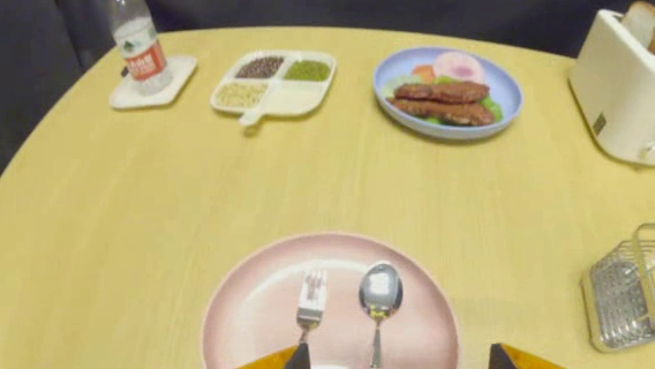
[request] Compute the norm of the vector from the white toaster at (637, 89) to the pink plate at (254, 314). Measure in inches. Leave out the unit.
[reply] 19.3
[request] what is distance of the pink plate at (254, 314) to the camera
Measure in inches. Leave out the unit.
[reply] 11.4
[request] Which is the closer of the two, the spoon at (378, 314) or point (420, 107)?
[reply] spoon at (378, 314)
